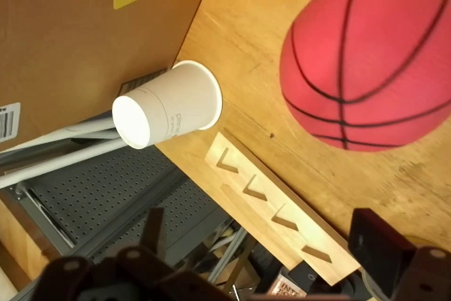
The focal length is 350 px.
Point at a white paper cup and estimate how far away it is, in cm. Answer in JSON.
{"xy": [172, 106], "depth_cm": 36.9}
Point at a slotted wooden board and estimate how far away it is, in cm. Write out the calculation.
Location: (283, 218)
Opposite edges: (207, 152), (343, 278)
Span in the image = sqrt((343 - 207)^2 + (278 - 152)^2) = 185 px
Physical span: about 21.4 cm
Depth = focal length * physical span / span in the image = 350 * 21.4 / 185 = 40.5 cm
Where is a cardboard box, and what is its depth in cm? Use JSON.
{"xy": [11, 69], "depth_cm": 25.9}
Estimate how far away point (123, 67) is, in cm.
36.5
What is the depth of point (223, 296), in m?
0.09
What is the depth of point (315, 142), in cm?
35.9
